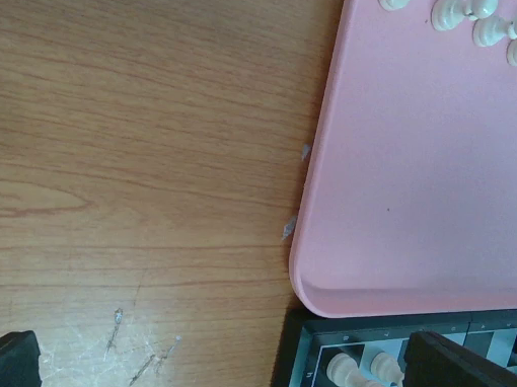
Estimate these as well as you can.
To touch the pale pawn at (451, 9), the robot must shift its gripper 4.5 inches right, 3.2 inches up and 6.0 inches forward.
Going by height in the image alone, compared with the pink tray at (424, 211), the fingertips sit lower.
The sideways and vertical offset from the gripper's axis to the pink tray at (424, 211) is 4.8 inches right and 1.1 inches down.
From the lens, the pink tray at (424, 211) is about 9.4 inches away.
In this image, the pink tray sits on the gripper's right.
